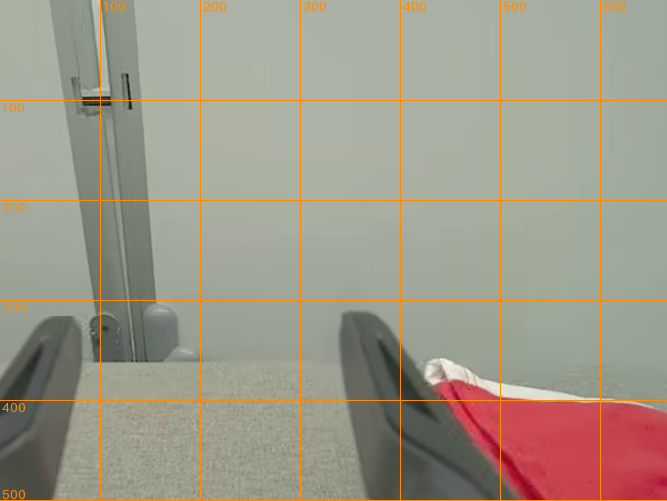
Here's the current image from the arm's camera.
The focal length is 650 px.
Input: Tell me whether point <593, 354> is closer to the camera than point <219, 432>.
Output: Nope.
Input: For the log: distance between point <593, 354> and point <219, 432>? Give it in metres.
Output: 0.51
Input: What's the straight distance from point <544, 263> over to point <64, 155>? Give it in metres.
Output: 0.48
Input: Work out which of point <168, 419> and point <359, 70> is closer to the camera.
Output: point <168, 419>
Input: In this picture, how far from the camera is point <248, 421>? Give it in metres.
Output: 0.36
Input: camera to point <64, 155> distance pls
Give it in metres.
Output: 0.58
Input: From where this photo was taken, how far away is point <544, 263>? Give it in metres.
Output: 0.69
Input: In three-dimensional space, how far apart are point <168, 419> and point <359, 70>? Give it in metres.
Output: 0.38
